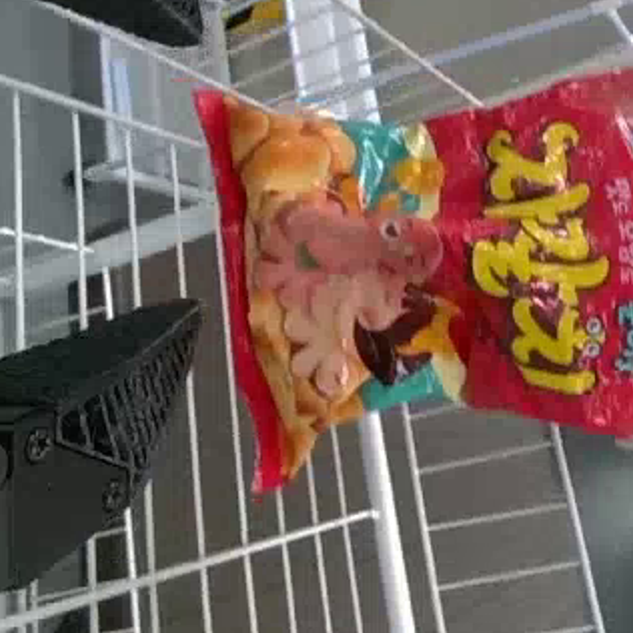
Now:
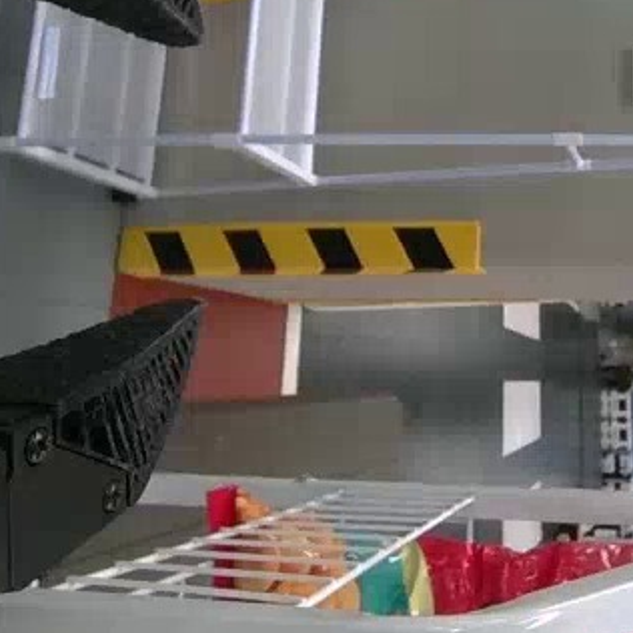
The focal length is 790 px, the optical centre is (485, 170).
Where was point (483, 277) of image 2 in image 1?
hidden
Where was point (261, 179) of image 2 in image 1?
hidden
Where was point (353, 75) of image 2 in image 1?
[402, 44]
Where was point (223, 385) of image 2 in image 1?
hidden
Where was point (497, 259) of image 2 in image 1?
hidden
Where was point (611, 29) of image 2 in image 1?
out of view
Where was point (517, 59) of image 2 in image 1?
out of view
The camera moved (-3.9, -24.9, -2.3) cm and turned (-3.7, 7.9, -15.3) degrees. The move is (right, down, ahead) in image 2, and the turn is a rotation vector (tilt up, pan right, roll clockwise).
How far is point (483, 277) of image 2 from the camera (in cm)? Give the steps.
Match in image 1: hidden, so can't triangulate
Depth by eye ≈ 166.5 cm
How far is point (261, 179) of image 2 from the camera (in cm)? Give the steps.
Match in image 1: hidden, so can't triangulate
Depth by eye ≈ 167.6 cm
